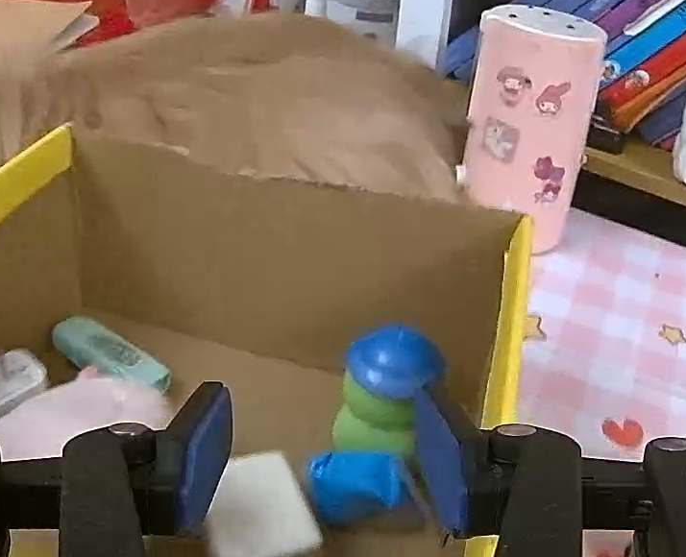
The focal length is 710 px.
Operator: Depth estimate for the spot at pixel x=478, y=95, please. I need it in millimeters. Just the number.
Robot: 472
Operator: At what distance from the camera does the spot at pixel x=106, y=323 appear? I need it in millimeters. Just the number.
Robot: 405
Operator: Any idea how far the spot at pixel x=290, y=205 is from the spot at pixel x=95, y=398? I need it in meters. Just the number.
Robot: 0.129
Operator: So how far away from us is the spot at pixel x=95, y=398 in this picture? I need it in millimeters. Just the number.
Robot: 278
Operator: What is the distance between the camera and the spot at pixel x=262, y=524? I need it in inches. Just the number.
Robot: 10.8
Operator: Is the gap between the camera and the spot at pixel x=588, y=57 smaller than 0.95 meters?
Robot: yes
